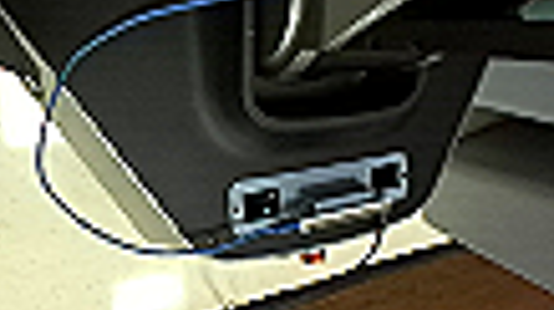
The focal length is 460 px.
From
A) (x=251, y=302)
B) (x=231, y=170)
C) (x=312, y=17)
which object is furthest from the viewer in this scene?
(x=251, y=302)

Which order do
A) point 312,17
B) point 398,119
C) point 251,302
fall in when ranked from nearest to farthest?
point 312,17
point 398,119
point 251,302

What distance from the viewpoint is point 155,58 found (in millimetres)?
367

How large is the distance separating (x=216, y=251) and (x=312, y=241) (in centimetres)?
11.2

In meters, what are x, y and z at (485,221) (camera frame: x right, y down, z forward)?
(0.418, 0.134, 1.001)

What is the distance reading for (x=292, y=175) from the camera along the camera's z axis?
0.460 metres

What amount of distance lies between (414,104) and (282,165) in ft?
0.616

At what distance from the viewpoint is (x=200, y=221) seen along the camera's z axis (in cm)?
41.3

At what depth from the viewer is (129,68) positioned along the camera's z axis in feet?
1.177

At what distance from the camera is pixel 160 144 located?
0.381 meters

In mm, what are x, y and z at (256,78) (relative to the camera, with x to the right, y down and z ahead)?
(-21, -75, 453)

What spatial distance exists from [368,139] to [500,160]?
23.29 inches

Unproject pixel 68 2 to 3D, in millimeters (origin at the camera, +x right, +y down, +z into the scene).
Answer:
(-158, -116, 332)

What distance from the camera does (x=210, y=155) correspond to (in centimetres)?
40.7

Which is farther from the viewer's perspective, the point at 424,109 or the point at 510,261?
the point at 510,261

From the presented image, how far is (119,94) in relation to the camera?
0.358 meters

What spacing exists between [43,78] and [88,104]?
0.070 metres

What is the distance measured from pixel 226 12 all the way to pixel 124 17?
0.082 meters

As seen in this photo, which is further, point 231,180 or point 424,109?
point 424,109

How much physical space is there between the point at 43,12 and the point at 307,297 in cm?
82.2

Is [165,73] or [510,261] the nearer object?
[165,73]

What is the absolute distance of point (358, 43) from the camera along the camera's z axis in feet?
1.072

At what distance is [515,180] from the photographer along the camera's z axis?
93.0 centimetres
